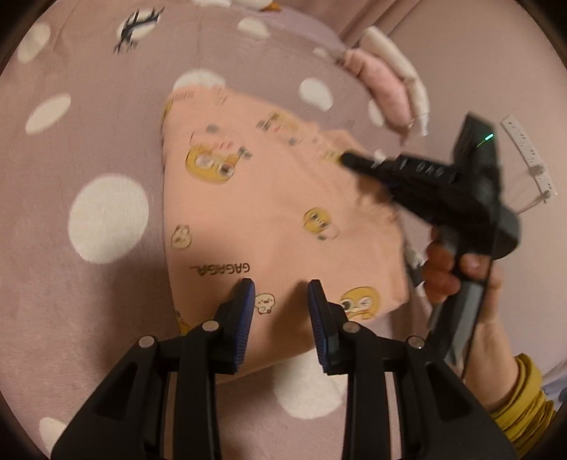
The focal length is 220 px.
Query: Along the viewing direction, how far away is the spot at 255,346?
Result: 10.8 cm.
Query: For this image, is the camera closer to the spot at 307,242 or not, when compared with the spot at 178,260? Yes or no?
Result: No.
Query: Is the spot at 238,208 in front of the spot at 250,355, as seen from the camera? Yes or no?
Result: No.
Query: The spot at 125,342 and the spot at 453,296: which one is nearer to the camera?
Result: The spot at 125,342.
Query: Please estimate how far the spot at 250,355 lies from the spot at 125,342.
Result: 7.4 cm.
